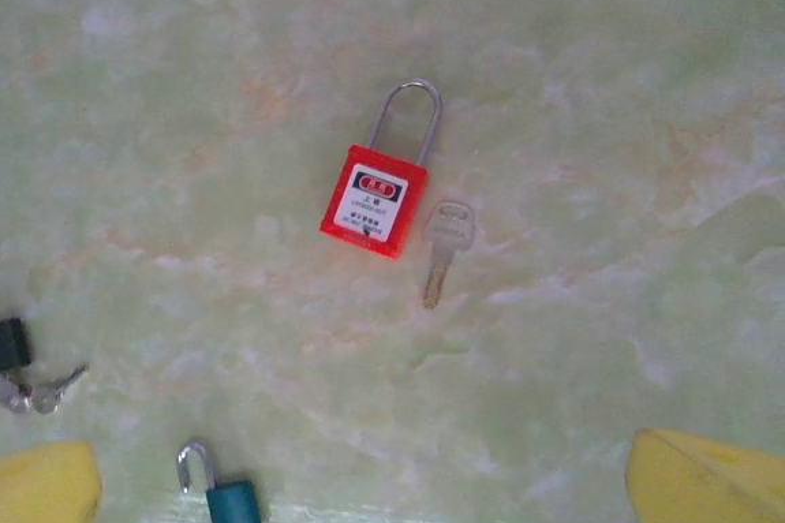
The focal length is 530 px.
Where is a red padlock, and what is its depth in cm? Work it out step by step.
Pixel: (380, 187)
Opposite edges: (358, 245), (422, 79)
Apparent size = √((422 − 358)² + (245 − 79)²) = 178 px
True size ≈ 9.0 cm
Depth = focal length × true size ÷ apparent size = 530 × 9.0 ÷ 178 = 26.8 cm
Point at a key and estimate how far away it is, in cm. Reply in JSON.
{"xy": [449, 228], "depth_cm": 26.1}
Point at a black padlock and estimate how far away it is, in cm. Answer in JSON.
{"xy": [0, 348], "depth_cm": 29.2}
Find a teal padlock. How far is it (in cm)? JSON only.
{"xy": [234, 508], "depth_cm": 26.1}
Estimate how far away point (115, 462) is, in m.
0.288
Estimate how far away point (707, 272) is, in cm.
23.9
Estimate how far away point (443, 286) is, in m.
0.261
